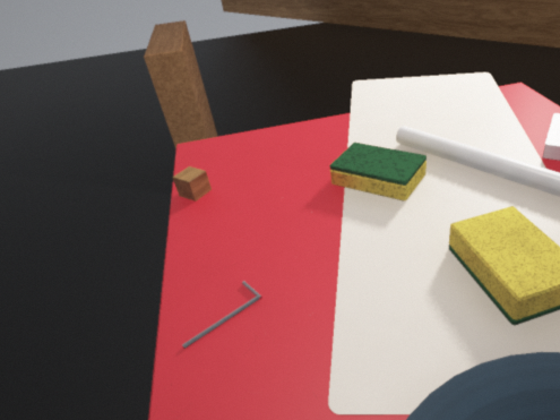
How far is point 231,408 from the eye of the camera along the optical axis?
1.124 feet

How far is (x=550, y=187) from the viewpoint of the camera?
0.471 metres

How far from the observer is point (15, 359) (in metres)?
1.658

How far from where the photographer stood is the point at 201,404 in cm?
35.0

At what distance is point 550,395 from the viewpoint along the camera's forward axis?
284mm

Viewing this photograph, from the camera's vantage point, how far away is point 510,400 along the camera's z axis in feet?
0.941

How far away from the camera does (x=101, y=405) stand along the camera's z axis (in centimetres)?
143.1

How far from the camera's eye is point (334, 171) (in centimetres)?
55.9

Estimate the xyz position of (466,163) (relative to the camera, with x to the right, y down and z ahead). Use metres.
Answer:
(0.237, -0.059, 0.547)

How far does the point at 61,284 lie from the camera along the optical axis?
1950mm
